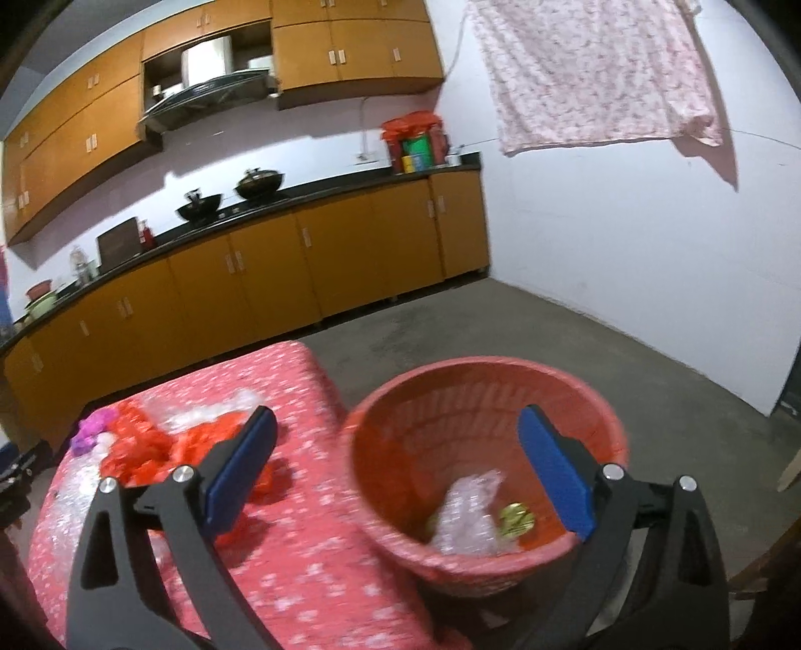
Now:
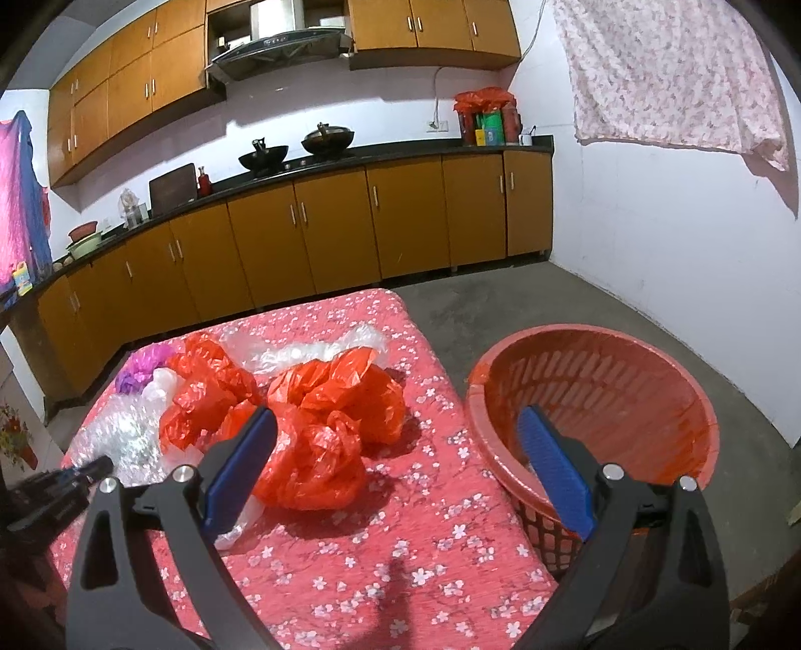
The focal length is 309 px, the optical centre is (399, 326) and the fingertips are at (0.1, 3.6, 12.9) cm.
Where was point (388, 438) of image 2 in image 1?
[264, 488]
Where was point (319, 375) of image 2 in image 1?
[205, 436]
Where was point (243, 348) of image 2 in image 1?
[159, 412]
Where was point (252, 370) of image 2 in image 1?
[167, 430]
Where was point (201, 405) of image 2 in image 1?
[130, 462]
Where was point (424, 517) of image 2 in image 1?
[289, 555]
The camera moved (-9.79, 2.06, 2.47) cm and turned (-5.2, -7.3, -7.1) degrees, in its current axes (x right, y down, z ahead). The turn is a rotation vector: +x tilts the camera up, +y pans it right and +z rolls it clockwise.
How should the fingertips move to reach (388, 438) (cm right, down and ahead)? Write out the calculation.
In image 1: (264, 488)
Lens distortion: too large to triangulate
Depth by eye ≈ 22.3 cm
Right of the camera ≈ -0.8 cm
Down from the camera ≈ 8.5 cm
From the fingertips = (right, down, depth) − fingertips = (-0.8, 8.5, 22.3) − (0.1, 3.6, 12.9) = (-0.9, 4.9, 9.4) cm
If I closed now, would that point be between the fingertips? no
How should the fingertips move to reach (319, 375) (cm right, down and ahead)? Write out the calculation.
In image 1: (205, 436)
Lens distortion: too large to triangulate
Depth by eye ≈ 23.8 cm
Right of the camera ≈ -6.3 cm
Down from the camera ≈ 3.9 cm
From the fingertips = (right, down, depth) − fingertips = (-6.3, 3.9, 23.8) − (0.1, 3.6, 12.9) = (-6.4, 0.3, 10.9) cm
If I closed now, would that point be between the fingertips? no
